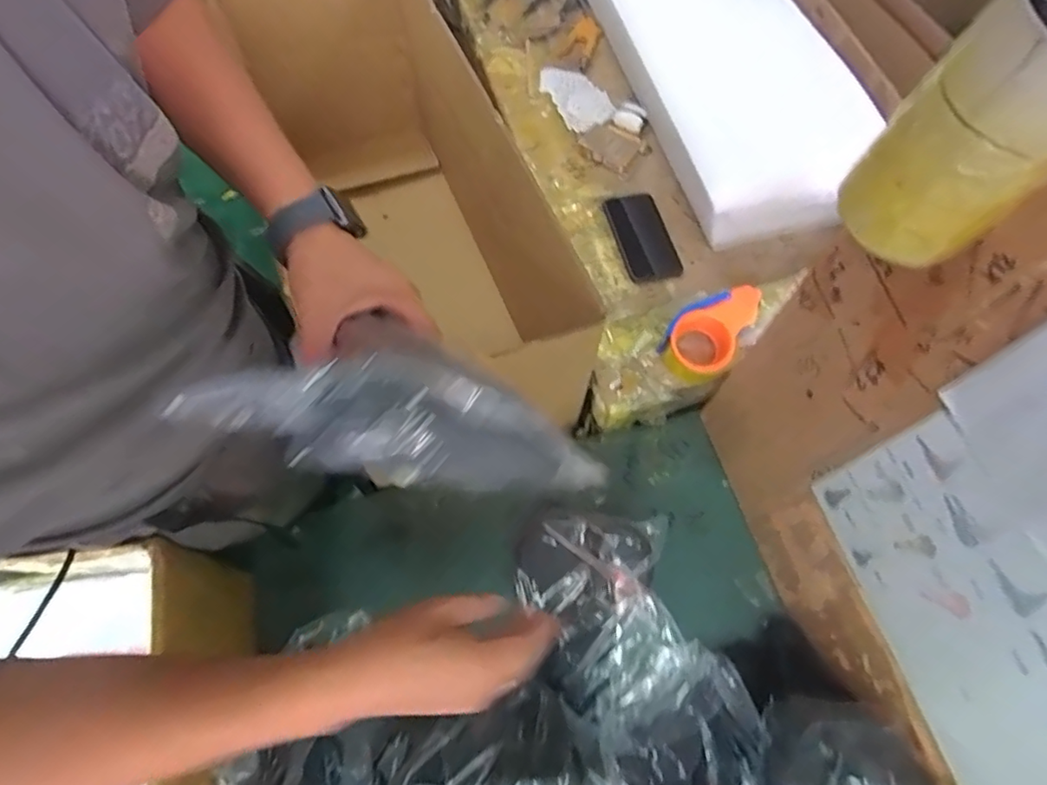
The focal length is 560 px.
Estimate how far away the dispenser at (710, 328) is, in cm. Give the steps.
Endpoints: (746, 284), (689, 382)
Real size ≈ 14.7 cm
Size in pixels = √((746 - 689)² + (382 - 284)²) = 113 px
Depth = focal length × real size / size in pixels = 560 × 14.7 / 113 = 72.8 cm
